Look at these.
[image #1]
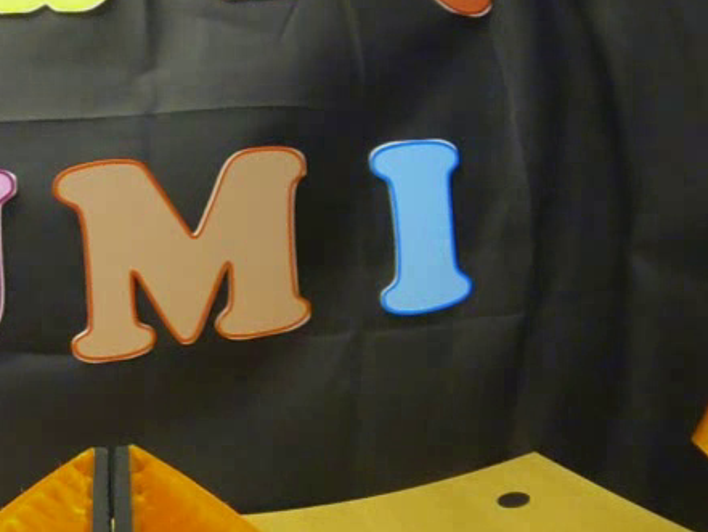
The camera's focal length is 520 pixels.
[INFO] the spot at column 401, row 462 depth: 77.4 centimeters
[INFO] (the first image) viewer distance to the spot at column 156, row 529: 9.7 centimeters
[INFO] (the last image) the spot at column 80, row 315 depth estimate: 57.6 centimeters
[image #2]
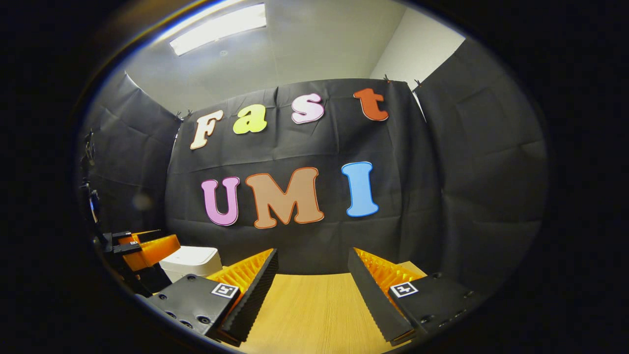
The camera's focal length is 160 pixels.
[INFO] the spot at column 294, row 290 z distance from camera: 61.8 centimeters
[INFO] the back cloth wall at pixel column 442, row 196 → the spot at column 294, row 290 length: 92.0 centimeters
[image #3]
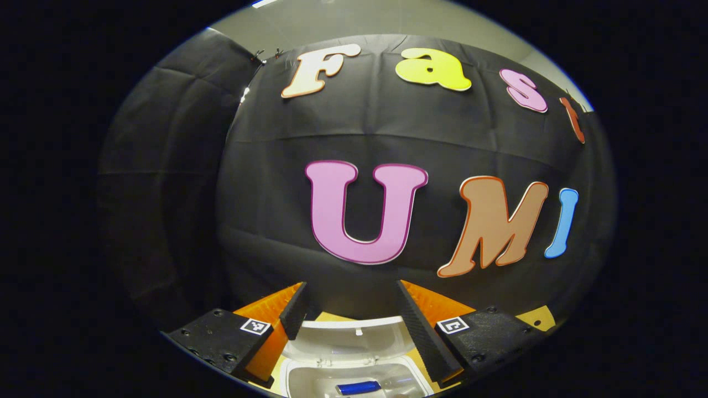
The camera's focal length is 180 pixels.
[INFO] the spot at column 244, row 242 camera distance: 54.2 centimeters
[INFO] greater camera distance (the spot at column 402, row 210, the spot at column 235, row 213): The spot at column 235, row 213
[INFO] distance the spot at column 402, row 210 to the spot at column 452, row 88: 41.4 centimeters
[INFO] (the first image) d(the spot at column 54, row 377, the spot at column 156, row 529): 59.7 centimeters
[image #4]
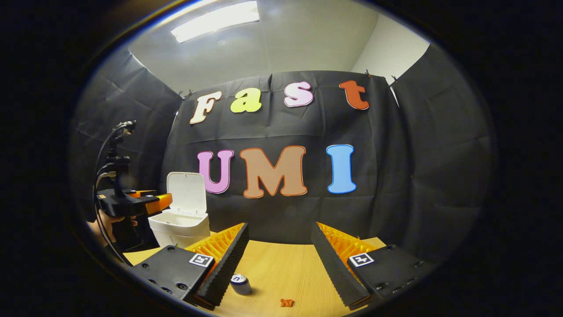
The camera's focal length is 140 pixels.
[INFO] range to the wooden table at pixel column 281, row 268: 50.2 centimeters
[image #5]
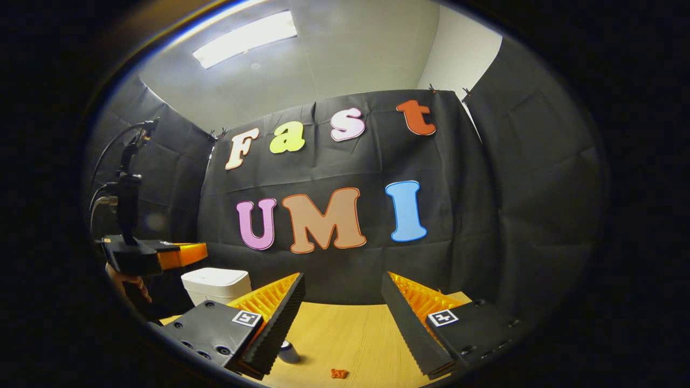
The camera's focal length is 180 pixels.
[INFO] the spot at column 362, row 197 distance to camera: 77.0 centimeters
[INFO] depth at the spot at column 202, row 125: 172.2 centimeters
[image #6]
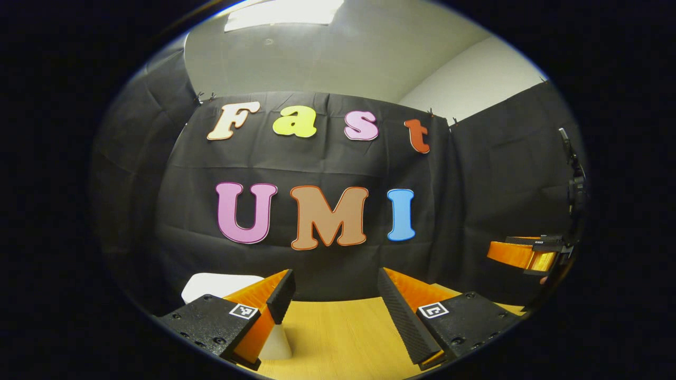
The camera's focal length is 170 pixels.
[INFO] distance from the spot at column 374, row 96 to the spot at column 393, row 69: 51.4 centimeters
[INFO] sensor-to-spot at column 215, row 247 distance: 56.2 centimeters
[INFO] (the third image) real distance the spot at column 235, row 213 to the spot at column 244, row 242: 12.4 centimeters
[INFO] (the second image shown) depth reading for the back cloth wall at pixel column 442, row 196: 65.1 centimeters
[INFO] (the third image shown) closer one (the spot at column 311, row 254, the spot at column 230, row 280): The spot at column 311, row 254
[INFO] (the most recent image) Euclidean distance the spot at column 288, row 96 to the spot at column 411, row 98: 147.1 centimeters
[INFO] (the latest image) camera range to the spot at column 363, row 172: 72.6 centimeters
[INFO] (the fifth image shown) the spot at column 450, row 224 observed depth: 66.4 centimeters
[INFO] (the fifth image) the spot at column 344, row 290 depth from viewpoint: 76.0 centimeters
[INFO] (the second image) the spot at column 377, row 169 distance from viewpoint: 72.2 centimeters
